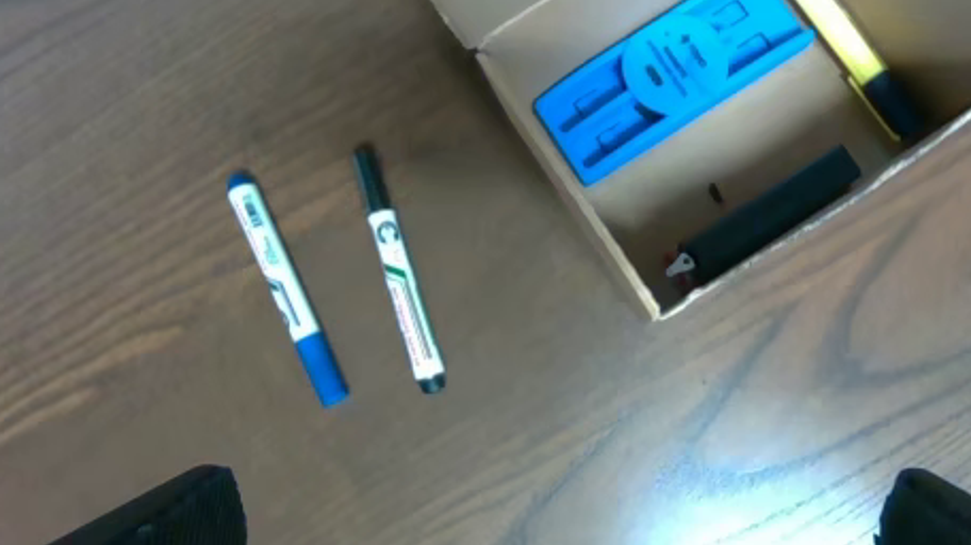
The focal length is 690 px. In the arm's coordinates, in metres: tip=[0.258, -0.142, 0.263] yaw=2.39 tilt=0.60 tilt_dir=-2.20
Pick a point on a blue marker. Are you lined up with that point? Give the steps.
Blue marker: at (243, 194)
Spot straight below the gripper: (594, 398)
Offset right in the image: about -0.194 m
Offset up in the image: about 0.108 m
Image right, in the arm's axes = (cos(yaw), sin(yaw)) = (cos(2.39), sin(2.39)) = (-0.731, 0.683)
Image up, in the arm's axes = (-sin(yaw), cos(yaw)) = (-0.683, -0.731)
Move = offset right * image right + offset up * image up = -0.194 * (-0.731, 0.683) + 0.108 * (-0.683, -0.731) = (0.068, -0.211) m
New position = tip + move = (0.258, -0.142) + (0.068, -0.211) = (0.326, -0.353) m
Length of the move = sqrt(0.068^2 + (-0.211)^2) = 0.222 m
Lined up (within 0.02 m)? 0.222 >= 0.02, so no
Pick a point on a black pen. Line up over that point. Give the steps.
Black pen: at (401, 277)
Spot straight below the gripper: (594, 398)
Offset right in the image: about -0.103 m
Offset up in the image: about 0.061 m
Image right, in the arm's axes = (cos(yaw), sin(yaw)) = (cos(2.39), sin(2.39)) = (-0.731, 0.683)
Image up, in the arm's axes = (-sin(yaw), cos(yaw)) = (-0.683, -0.731)
Move = offset right * image right + offset up * image up = -0.103 * (-0.731, 0.683) + 0.061 * (-0.683, -0.731) = (0.034, -0.115) m
New position = tip + move = (0.258, -0.142) + (0.034, -0.115) = (0.292, -0.257) m
Length of the move = sqrt(0.034^2 + (-0.115)^2) = 0.120 m
Lined up before moving (within 0.02 m)? 0.120 >= 0.02, so no
